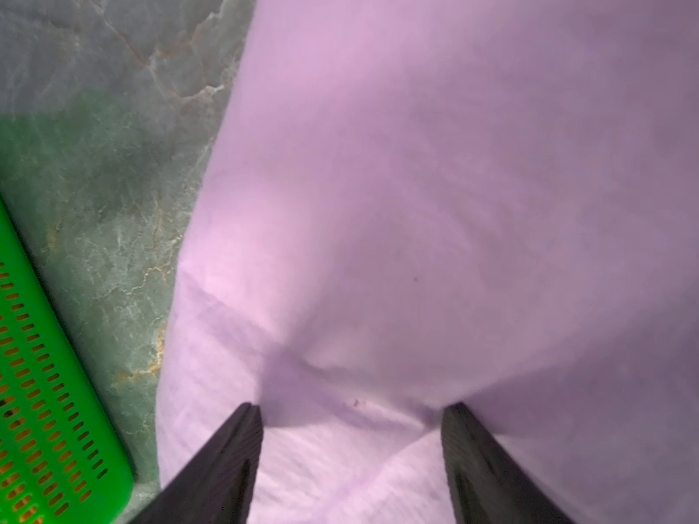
the depth at pixel (313, 430)? (Unit: centimeters) -> approx. 10.5 cm
Can you tell how much farther the camera is from pixel (273, 398) than from pixel (573, 68)? (Unit: centimeters) -> approx. 4.1 cm
Does pixel (534, 188) appear closer to the camera than pixel (430, 443) in this picture? Write 1 for yes and 0 for no. -> 1
